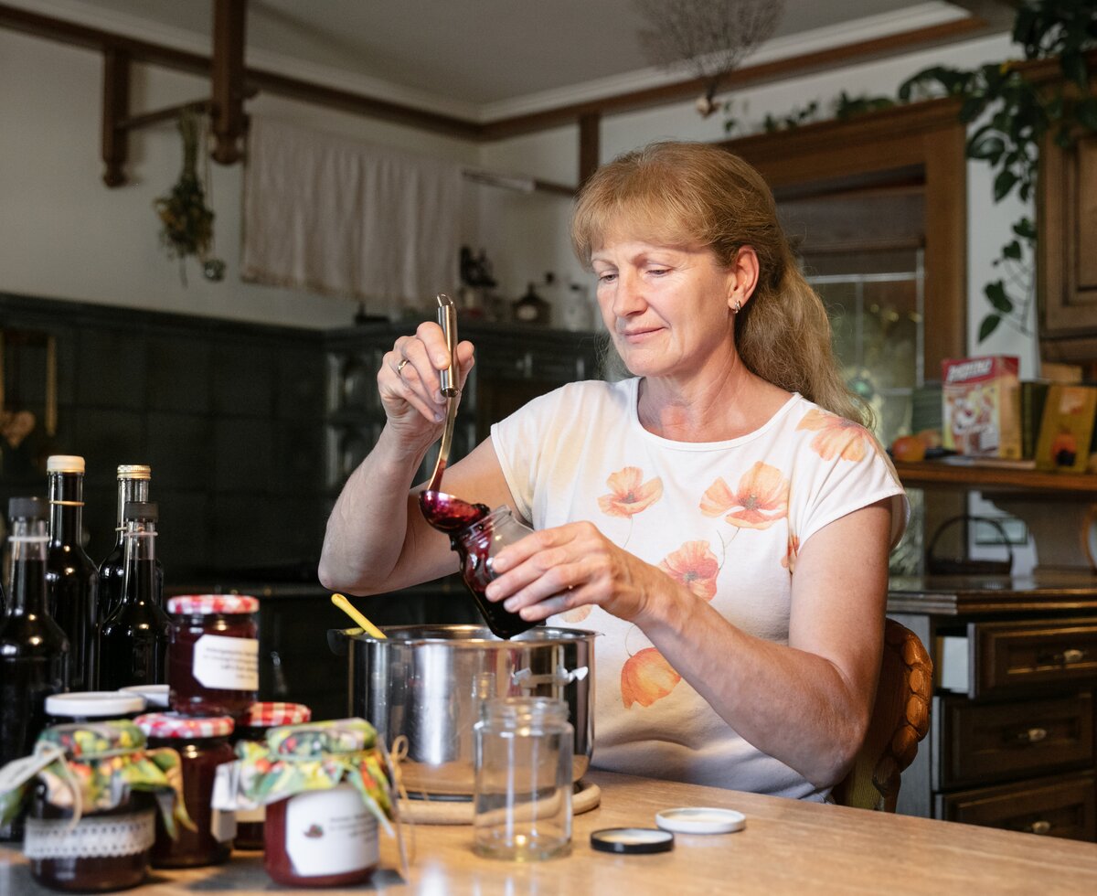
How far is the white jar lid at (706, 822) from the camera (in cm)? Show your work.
Opposite edges: (655, 821), (746, 821)
Physical span ≈ 7.6 cm
Apparent span = 746 - 655 = 91 px
Focal length ≈ 1340 px
Distance = focal length * physical span / apparent span = 1340 * 7.6 / 91 = 111.9 cm
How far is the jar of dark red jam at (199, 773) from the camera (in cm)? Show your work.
Opposite edges: (184, 714), (192, 867)
Physical span ≈ 10.9 cm
Apparent span = sqrt((192 - 184)^2 + (867 - 714)^2) = 153 px
Distance = focal length * physical span / apparent span = 1340 * 10.9 / 153 = 95.5 cm
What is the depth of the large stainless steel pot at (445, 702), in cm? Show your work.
Opposite edges: (347, 711), (593, 711)
Physical span ≈ 20.2 cm
Apparent span = 593 - 347 = 246 px
Distance = focal length * physical span / apparent span = 1340 * 20.2 / 246 = 110.0 cm
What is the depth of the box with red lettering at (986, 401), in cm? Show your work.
Opposite edges: (982, 356), (982, 457)
Physical span ≈ 27.0 cm
Apparent span = 457 - 356 = 101 px
Distance = focal length * physical span / apparent span = 1340 * 27.0 / 101 = 358.2 cm
